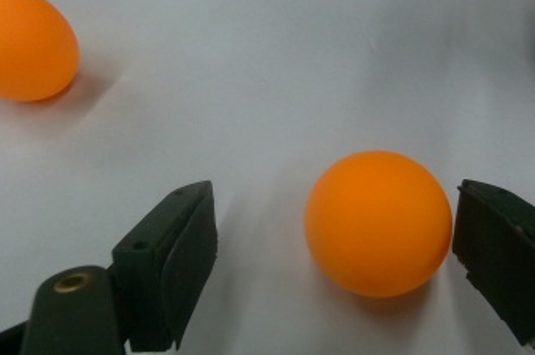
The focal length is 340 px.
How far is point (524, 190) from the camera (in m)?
0.133
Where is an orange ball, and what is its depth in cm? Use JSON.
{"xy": [378, 214], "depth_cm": 8.1}
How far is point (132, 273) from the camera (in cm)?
6.1
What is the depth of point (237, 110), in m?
0.142
